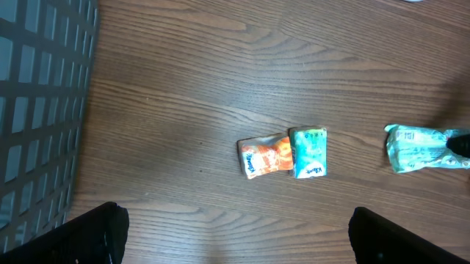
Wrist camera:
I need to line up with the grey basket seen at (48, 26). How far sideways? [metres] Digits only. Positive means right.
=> -0.147
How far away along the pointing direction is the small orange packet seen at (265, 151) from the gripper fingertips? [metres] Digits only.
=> 0.224
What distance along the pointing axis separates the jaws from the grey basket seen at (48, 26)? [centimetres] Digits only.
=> 13.1
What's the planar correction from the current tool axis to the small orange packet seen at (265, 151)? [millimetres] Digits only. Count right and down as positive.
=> [42, 102]
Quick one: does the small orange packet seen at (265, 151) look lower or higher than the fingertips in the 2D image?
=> higher
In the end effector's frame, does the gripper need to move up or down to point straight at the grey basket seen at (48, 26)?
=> up
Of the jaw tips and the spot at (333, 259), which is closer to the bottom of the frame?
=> the spot at (333, 259)
